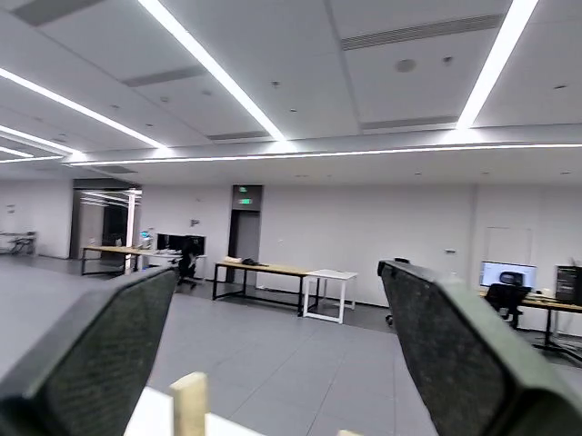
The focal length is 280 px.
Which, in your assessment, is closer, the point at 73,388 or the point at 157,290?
the point at 73,388

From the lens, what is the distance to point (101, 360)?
0.199ft

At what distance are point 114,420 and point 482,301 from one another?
0.298 ft

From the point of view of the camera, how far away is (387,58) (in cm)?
215.6

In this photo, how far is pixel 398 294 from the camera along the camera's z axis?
0.086 m

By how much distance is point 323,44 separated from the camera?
6.818 feet

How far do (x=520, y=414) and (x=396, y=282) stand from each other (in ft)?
0.142

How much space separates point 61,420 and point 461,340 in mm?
82

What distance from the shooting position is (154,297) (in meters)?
0.080

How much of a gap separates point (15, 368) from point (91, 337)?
0.013 m

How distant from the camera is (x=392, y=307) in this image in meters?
0.091

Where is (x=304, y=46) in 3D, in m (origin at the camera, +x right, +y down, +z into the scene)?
(0.130, -1.478, 2.109)

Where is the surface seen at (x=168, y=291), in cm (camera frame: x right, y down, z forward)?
(-3.8, 1.7, 9.0)

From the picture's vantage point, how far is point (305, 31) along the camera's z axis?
1.986 metres

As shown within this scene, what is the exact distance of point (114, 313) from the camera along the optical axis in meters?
0.064

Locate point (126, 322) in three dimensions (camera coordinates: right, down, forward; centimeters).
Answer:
(-4.0, 2.1, 6.9)

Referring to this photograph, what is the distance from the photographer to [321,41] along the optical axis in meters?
2.053

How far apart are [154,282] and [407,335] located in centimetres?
7.6

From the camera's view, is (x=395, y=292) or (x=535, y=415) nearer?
(x=535, y=415)

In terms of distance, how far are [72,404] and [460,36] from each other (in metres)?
2.686
